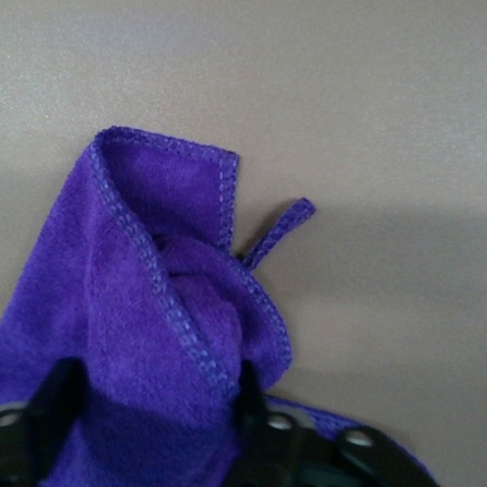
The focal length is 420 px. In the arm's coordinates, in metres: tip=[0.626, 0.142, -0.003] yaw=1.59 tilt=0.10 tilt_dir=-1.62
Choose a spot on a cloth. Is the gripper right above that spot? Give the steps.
Cloth: at (132, 285)
Spot straight below the gripper: (157, 380)
Offset right in the picture ≈ 0.000 m
Offset up in the picture ≈ 0.047 m
Picture right, in the arm's axes = (cos(yaw), sin(yaw)) = (cos(1.59), sin(1.59)) = (-0.019, 1.000)
Picture up, in the arm's axes = (-sin(yaw), cos(yaw)) = (-1.000, -0.019)
Move = offset right × picture right + offset up × picture up = 0.000 × (-0.019, 1.000) + 0.047 × (-1.000, -0.019) = (-0.047, -0.001) m
Target = tip + move = (0.626, 0.142) + (-0.047, -0.001) = (0.579, 0.141) m
Distance to move = √((-0.047)² + (-0.001)²) = 0.047 m
Lined up (within 0.02 m)? 0.047 ≥ 0.02, so no
